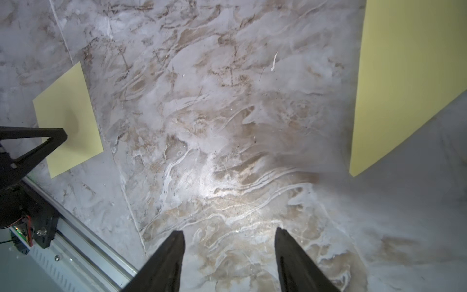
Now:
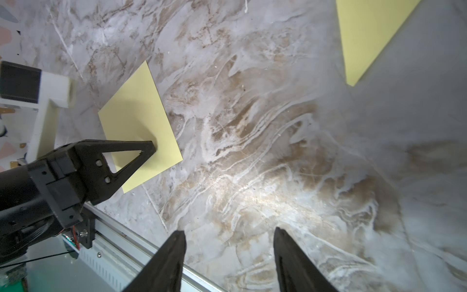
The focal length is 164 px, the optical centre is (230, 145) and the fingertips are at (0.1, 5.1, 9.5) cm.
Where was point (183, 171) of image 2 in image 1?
[176, 198]
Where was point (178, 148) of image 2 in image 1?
[174, 173]
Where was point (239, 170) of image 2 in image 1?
[234, 214]
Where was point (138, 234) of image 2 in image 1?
[110, 246]
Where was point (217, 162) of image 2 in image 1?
[214, 200]
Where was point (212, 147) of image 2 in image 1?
[211, 184]
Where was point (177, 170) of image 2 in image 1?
[169, 194]
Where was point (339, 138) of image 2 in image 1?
[331, 212]
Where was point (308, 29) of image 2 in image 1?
[325, 110]
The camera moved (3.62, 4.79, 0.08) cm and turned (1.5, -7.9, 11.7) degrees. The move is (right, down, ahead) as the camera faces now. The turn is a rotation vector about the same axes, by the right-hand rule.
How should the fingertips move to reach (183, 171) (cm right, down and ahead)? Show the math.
Match in image 1: (176, 198)
Lens distortion: small
With the camera's turn undone = (176, 198) rotated by (-1.5, 7.9, -11.7) degrees = (211, 208)
Parallax in y = 208 - 171 = 37 px
Pixels from centre = 208 - 145 = 63 px
Depth = (focal length * move down - pixels from centre * move ahead) / parallax = (164 * 4.79 - 63 * 0.08) / 37 = (785.56 - 5.04) / 37 = 780.52 / 37 = 21.1 cm
Right of the camera ≈ -6.0 cm
Down from the camera ≈ 3.2 cm
From the fingertips = (right, down, depth) - fingertips = (-6.0, 3.2, 21.1) - (0.1, 5.1, 9.5) = (-6.1, -1.9, 11.6) cm
Would the fingertips close on that exact spot? no
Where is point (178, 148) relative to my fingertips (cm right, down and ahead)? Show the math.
Match in image 1: (174, 173)
Lens distortion: small
With the camera's turn undone = (174, 173) rotated by (-1.5, 7.9, -11.7) degrees = (205, 185)
Parallax in y = 185 - 148 = 37 px
Pixels from centre = 185 - 145 = 40 px
Depth = (focal length * move down - pixels from centre * move ahead) / parallax = (164 * 4.79 - 40 * 0.08) / 37 = (785.56 - 3.2) / 37 = 782.36 / 37 = 21.1 cm
Right of the camera = (x - centre x) * depth / focal length = (178 - 230) * 21.1 / 164 = -6.7 cm
Down from the camera = (y - centre y) * depth / focal length = (148 - 145) * 21.1 / 164 = 0.4 cm
From the fingertips = (right, down, depth) - fingertips = (-6.7, 0.4, 21.1) - (0.1, 5.1, 9.5) = (-6.8, -4.7, 11.6) cm
Would the fingertips close on that exact spot? no
